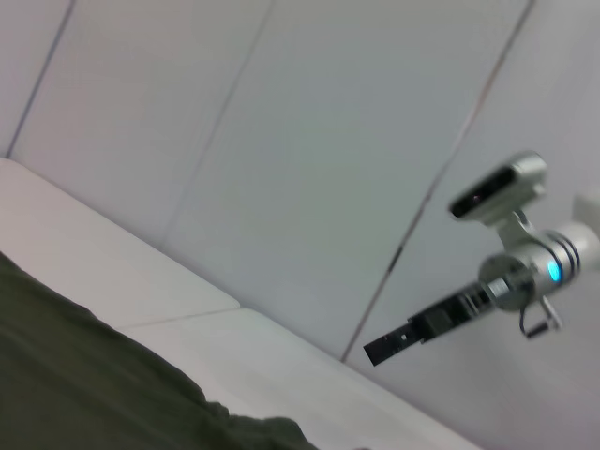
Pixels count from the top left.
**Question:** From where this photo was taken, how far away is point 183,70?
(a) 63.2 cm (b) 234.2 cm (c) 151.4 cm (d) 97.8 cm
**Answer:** d

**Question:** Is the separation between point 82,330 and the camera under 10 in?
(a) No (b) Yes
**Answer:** a

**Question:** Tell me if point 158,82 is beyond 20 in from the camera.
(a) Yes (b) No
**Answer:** a

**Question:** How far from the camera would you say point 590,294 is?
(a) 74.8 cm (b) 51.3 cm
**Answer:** a

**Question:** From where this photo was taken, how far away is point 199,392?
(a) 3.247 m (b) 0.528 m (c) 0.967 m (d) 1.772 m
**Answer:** b

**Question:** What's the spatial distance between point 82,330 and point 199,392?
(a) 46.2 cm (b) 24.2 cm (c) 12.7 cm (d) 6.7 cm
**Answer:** c

